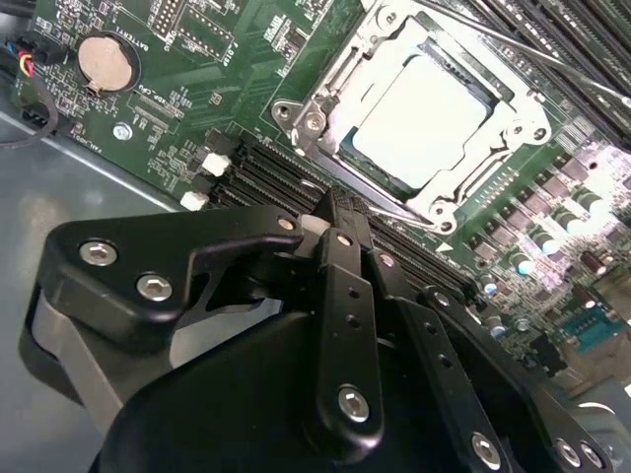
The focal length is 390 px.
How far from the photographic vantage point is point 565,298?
0.694ft

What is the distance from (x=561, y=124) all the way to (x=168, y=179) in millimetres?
173

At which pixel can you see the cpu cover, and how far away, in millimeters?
(511, 127), 158 millimeters

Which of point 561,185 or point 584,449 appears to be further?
point 561,185

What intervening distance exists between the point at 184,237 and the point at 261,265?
0.026 m

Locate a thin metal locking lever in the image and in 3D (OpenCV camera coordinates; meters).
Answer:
[536,48], at (0.085, -0.071, 0.147)

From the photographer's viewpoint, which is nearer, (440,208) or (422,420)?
(422,420)

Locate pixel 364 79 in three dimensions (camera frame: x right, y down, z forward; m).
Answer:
(0.019, -0.059, 0.148)

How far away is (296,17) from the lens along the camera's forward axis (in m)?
0.144

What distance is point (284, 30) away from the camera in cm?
14.6

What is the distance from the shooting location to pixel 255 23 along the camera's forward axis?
14.5 centimetres

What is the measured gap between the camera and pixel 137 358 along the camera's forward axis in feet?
0.223

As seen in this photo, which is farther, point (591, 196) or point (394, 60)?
point (591, 196)

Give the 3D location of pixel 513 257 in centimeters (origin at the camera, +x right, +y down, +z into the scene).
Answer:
(10.1, 1.2, 19.7)

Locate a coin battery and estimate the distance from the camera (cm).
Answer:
[104,62], 14.7 cm

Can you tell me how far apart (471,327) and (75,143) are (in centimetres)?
17.3

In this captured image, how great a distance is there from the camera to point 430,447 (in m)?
0.068

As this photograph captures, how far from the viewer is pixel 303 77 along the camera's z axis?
0.508 ft

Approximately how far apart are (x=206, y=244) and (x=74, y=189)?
101 mm

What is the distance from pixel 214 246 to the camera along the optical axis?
0.291 feet
